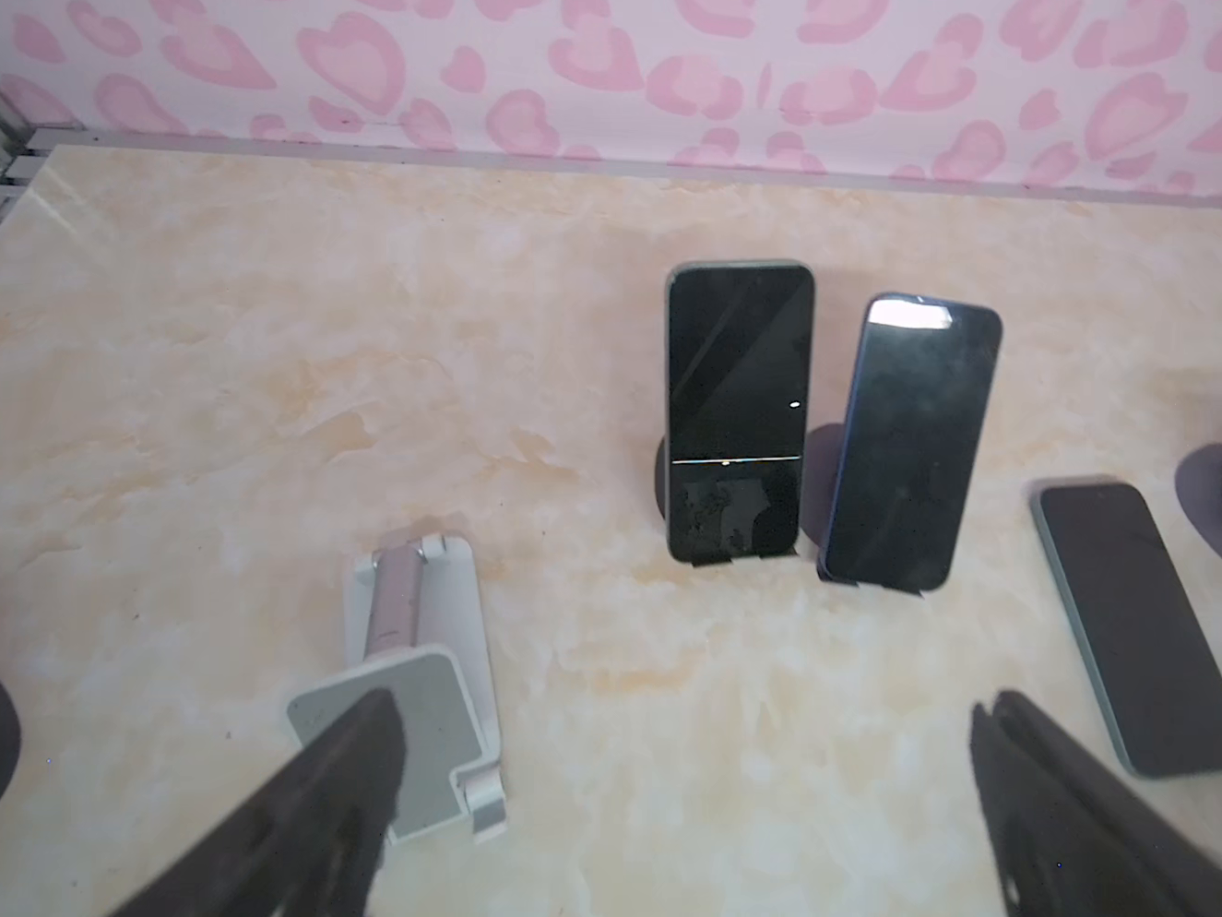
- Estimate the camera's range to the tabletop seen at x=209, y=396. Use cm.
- 37.9 cm
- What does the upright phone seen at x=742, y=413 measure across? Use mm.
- 70 mm
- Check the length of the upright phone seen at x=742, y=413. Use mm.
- 145 mm
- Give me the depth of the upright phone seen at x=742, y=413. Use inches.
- 11.9 in
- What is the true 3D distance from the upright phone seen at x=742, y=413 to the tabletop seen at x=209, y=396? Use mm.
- 329 mm
